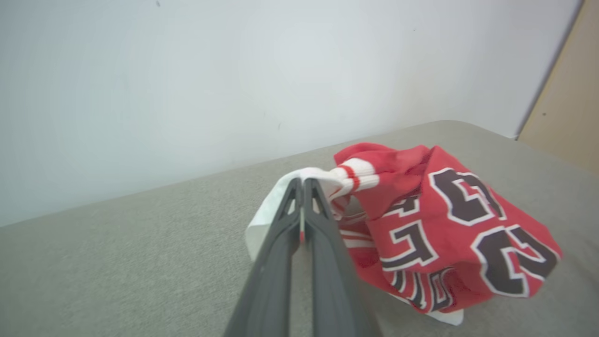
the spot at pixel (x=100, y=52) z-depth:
35.3 cm.
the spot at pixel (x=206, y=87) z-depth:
44.4 cm.
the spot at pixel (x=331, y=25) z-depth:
48.2 cm.
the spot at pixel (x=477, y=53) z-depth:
69.1 cm.
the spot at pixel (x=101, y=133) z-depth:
40.7 cm.
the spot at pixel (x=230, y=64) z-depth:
44.0 cm.
